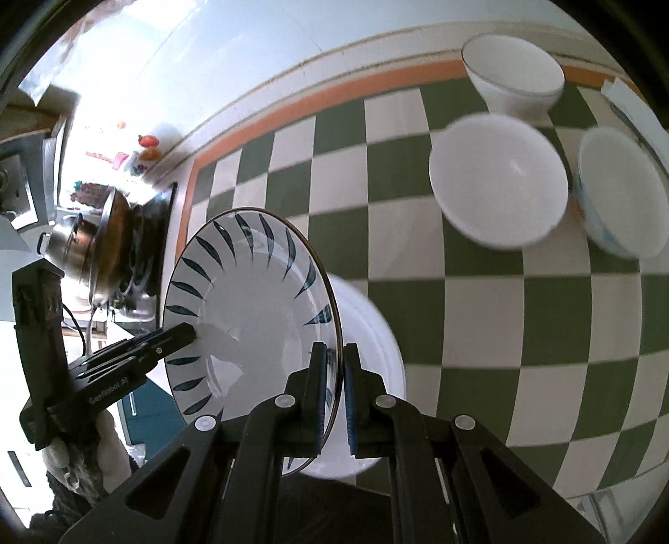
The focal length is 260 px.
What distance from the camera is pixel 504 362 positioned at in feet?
0.610

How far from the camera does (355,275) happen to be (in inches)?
10.48

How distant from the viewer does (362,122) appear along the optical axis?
279 mm

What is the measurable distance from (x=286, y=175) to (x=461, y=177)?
0.230 metres

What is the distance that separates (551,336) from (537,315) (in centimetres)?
2.5

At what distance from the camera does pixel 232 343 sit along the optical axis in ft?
0.601

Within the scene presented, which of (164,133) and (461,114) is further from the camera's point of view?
(164,133)

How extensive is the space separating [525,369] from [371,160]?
0.876 ft

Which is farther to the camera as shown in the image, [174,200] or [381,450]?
[174,200]

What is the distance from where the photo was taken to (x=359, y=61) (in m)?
0.272

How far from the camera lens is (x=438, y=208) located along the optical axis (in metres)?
0.229

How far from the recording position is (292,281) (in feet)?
0.503

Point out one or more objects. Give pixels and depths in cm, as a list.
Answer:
- plain white plate (372, 331): 20.0 cm

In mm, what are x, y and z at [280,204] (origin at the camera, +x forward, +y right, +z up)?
(327, -69, 103)

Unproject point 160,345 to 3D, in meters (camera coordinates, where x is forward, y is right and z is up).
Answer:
(0.167, -0.136, -0.048)

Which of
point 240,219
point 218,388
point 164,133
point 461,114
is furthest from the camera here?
point 164,133

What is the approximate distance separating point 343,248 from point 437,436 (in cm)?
22.8

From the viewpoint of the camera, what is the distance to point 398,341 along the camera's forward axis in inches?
9.35
